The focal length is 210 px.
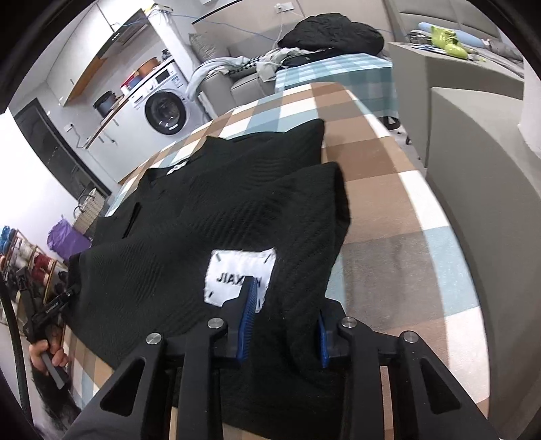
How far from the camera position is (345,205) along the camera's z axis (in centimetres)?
14.9

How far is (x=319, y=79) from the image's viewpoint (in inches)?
27.51

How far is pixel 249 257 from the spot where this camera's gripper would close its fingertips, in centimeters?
3.4

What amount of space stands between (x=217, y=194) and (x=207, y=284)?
0.344 ft

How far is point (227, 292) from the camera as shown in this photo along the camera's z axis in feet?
0.456

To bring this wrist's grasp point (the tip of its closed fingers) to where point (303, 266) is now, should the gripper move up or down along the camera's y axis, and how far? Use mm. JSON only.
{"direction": "up", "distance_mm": 20}

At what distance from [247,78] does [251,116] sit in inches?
49.93

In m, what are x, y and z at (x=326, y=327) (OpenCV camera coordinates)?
(0.020, 0.039, 0.079)

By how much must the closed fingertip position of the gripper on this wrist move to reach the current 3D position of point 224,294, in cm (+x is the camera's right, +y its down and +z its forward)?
(-4.0, 0.6, 1.0)

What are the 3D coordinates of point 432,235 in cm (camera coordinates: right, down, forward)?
(11.2, 0.1, 12.1)

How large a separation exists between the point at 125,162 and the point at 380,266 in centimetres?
287.1

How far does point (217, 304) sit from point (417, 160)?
0.904 metres

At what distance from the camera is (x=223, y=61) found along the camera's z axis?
1125 millimetres

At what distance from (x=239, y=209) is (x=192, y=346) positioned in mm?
115

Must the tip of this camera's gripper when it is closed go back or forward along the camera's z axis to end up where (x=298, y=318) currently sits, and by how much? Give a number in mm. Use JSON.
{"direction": "back", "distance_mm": 38}

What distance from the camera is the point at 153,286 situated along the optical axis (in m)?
0.170

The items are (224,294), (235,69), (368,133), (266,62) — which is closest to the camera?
(224,294)

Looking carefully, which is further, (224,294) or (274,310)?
(224,294)

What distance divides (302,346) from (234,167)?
201mm

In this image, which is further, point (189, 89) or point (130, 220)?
point (189, 89)

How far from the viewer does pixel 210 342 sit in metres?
0.067

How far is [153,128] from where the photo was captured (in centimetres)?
154.8

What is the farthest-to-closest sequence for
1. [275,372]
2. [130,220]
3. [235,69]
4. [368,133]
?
[235,69] > [130,220] > [368,133] > [275,372]

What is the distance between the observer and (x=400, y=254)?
12.6 cm

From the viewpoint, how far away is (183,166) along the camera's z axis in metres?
0.316

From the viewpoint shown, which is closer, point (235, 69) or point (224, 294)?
point (224, 294)

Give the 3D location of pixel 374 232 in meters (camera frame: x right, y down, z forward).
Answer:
(0.071, -0.002, 0.144)
